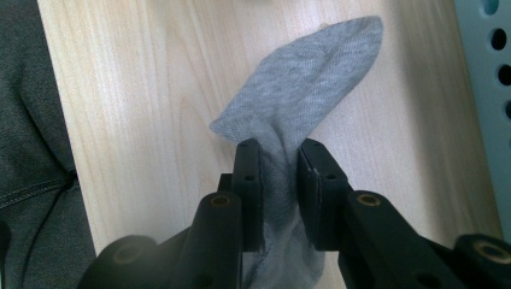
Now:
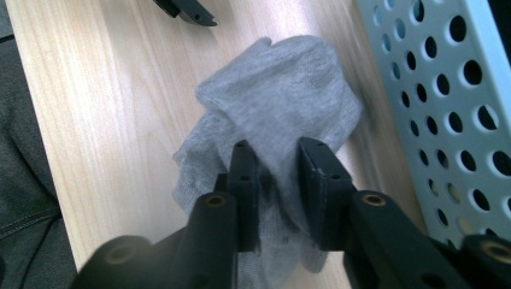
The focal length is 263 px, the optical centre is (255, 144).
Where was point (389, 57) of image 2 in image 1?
[490, 22]
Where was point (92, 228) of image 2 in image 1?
[113, 201]
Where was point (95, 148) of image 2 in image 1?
[120, 112]
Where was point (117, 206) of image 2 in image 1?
[142, 179]
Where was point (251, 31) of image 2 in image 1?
out of view
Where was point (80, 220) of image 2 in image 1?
[99, 192]
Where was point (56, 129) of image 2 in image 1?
[76, 87]
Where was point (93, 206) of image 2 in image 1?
[115, 177]
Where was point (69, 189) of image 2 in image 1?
[88, 156]
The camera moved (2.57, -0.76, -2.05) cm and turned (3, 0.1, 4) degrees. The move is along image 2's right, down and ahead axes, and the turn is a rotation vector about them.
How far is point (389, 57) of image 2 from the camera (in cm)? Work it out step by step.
Match in image 1: (490, 22)
Lens distortion: small
With the camera's turn undone = (490, 22) rotated by (-3, -0.1, -4) degrees = (475, 23)
Parallax in x = 475 - 389 = 86 px
Pixels from centre = 475 - 255 = 220 px
Depth = (focal length × move right - pixels from centre × move ahead) / parallax = (263 × 2.57 - 220 × (-2.05)) / 86 = (675.91 - (-451)) / 86 = 1126.91 / 86 = 13.1 cm
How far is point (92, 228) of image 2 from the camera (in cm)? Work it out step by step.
Match in image 1: (113, 201)
Lens distortion: small
With the camera's turn undone = (113, 201) rotated by (-3, -0.1, -4) degrees = (115, 226)
Parallax in x = 115 - 92 = 23 px
Pixels from centre = 115 - 255 = -140 px
Depth = (focal length × move right - pixels from centre × move ahead) / parallax = (263 × 2.57 - (-140) × (-2.05)) / 23 = (675.91 - 287) / 23 = 388.91 / 23 = 16.9 cm
